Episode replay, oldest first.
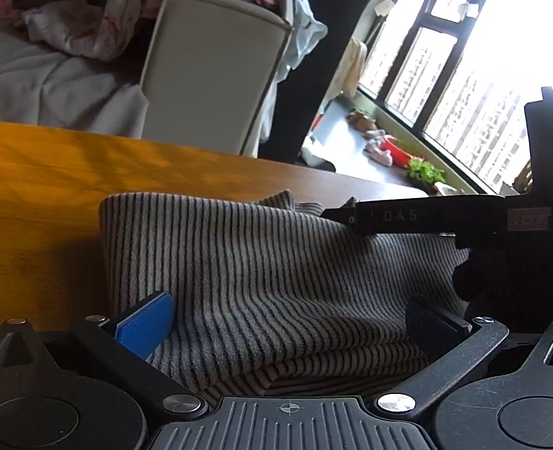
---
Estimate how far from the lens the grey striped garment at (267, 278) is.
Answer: 168 mm
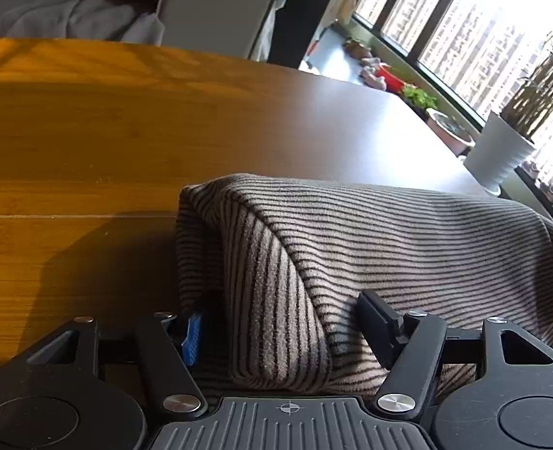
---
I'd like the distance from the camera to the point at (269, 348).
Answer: 116 mm
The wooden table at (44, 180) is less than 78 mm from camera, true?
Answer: No
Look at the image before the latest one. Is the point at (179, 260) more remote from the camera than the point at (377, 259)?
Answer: No
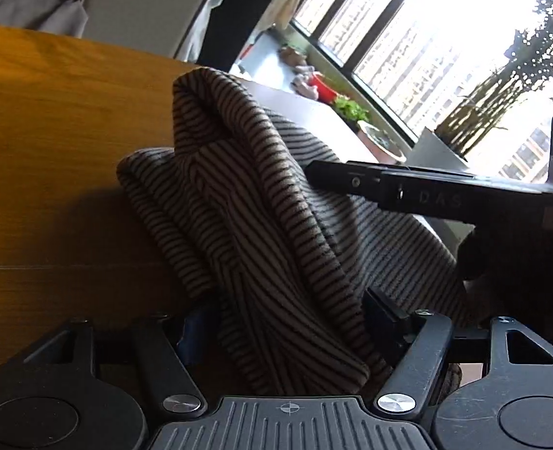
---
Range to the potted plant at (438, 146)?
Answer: 1647 mm
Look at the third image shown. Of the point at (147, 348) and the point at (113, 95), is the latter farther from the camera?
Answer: Yes
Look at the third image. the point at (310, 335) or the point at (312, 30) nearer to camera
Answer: The point at (310, 335)
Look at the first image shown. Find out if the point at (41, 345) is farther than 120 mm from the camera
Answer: No
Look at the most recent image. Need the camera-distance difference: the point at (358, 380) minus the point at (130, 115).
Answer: -131 mm
